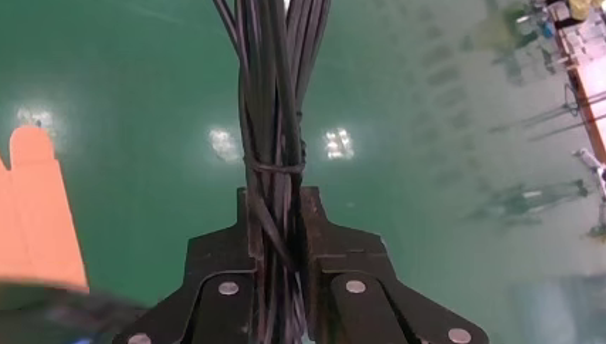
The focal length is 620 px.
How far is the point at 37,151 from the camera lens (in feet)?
1.926

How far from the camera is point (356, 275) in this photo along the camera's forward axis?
11.9cm

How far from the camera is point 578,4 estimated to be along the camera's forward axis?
505.8cm

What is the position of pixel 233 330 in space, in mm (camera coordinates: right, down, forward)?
(-12, 26, 101)

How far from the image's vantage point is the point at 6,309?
1.672 feet

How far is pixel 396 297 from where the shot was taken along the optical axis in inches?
4.45

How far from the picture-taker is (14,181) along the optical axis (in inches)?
21.89

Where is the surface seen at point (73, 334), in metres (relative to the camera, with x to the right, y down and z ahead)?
(-0.215, 0.152, 0.554)

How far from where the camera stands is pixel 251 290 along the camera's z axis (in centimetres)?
11.4

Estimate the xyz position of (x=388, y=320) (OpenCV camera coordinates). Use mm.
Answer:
(14, 25, 105)

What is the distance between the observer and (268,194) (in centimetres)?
13.9

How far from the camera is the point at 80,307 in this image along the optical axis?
57.2 cm
